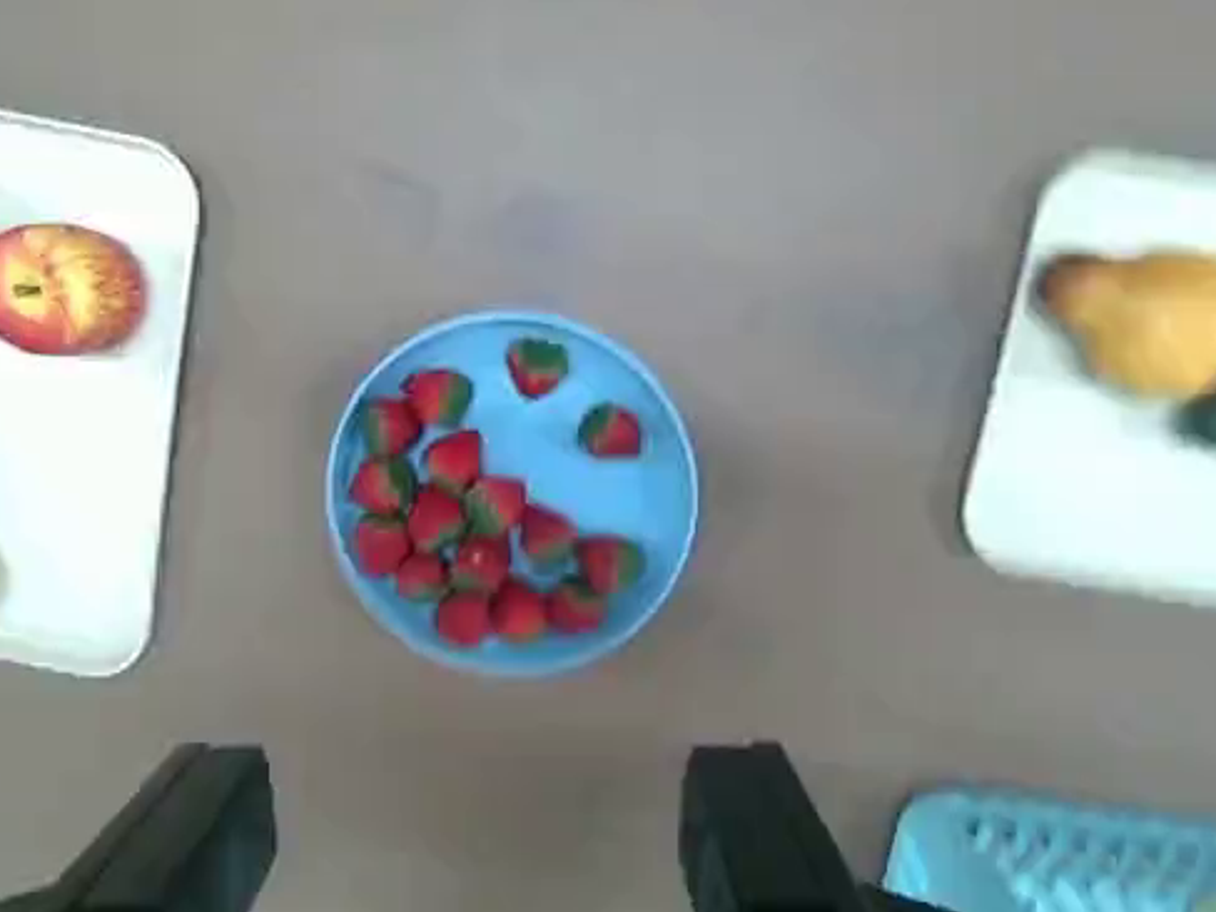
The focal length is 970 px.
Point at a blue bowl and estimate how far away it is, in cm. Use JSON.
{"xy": [641, 502], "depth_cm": 53.4}
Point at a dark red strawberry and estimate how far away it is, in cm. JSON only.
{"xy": [534, 360], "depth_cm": 51.1}
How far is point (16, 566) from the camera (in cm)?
55.9
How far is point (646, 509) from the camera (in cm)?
53.3
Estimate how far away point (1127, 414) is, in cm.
51.6
